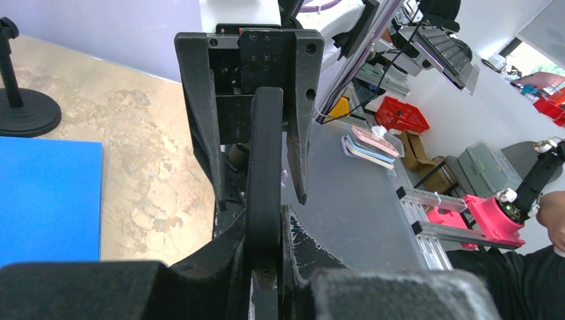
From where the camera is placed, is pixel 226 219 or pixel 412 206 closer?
pixel 226 219

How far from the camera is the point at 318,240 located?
584 millimetres

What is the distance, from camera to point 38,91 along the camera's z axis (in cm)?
53.4

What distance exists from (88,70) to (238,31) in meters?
0.587

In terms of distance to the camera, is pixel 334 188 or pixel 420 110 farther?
pixel 420 110

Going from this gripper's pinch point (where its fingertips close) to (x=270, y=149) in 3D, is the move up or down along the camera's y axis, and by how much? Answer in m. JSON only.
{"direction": "up", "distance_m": 0.030}

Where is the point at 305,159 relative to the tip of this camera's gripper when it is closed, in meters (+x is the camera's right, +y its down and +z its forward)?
(0.021, -0.028, 0.061)

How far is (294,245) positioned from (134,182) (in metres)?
0.485

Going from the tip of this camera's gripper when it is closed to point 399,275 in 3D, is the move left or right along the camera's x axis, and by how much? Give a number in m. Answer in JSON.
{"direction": "right", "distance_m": 0.021}

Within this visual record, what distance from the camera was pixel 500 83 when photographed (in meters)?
2.366

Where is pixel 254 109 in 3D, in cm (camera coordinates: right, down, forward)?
(-1.3, -2.1, 11.3)

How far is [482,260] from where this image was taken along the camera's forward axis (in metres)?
0.881

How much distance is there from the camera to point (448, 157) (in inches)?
88.20

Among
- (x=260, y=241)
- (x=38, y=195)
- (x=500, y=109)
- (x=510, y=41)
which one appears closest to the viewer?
(x=260, y=241)

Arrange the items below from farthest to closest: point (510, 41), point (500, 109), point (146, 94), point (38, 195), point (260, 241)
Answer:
1. point (510, 41)
2. point (500, 109)
3. point (146, 94)
4. point (38, 195)
5. point (260, 241)

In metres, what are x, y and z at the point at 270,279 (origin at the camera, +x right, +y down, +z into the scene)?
(-0.006, 0.045, 0.110)

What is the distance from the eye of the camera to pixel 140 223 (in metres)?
0.456

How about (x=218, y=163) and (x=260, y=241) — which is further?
(x=218, y=163)

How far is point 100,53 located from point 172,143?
34.3 cm

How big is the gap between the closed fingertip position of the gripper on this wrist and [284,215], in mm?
19

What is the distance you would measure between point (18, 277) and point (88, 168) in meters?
0.525

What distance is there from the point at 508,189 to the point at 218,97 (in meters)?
0.939

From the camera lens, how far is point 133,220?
45.4 centimetres

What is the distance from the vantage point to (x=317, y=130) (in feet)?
2.803

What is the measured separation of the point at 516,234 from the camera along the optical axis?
0.846 meters

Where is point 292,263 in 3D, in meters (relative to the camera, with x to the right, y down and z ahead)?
(0.002, 0.028, 0.080)

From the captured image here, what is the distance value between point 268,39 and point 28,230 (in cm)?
41.6
